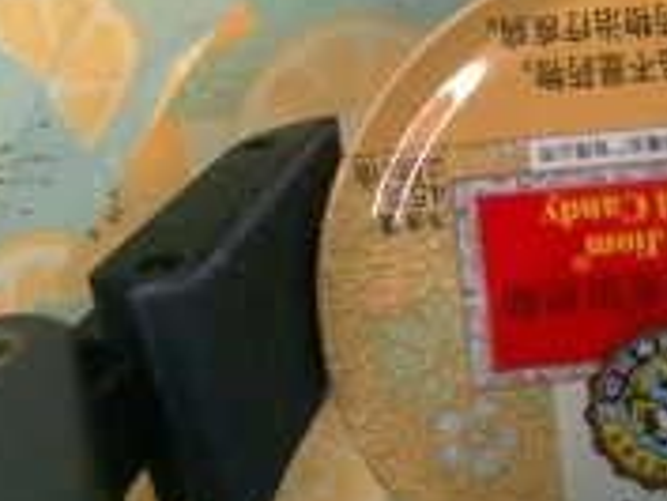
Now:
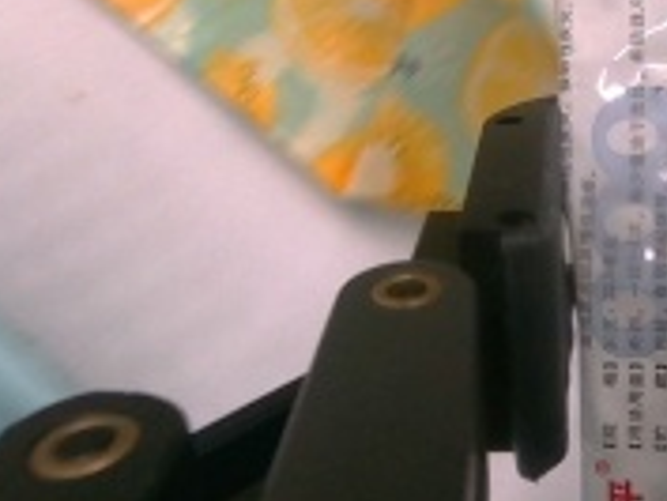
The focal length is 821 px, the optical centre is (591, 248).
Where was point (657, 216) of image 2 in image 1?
moved
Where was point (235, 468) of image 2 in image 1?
on the gripper
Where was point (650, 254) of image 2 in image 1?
moved
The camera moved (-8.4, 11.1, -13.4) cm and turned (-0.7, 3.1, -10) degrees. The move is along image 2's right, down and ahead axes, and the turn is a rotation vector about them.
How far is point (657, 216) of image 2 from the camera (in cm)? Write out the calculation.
Same point in image 1: it moved, so can't triangulate
Depth by eye ≈ 9.3 cm
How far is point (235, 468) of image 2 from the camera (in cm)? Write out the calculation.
Same point in image 1: it moves with the camera, so can't triangulate
Depth by eye ≈ 7.0 cm
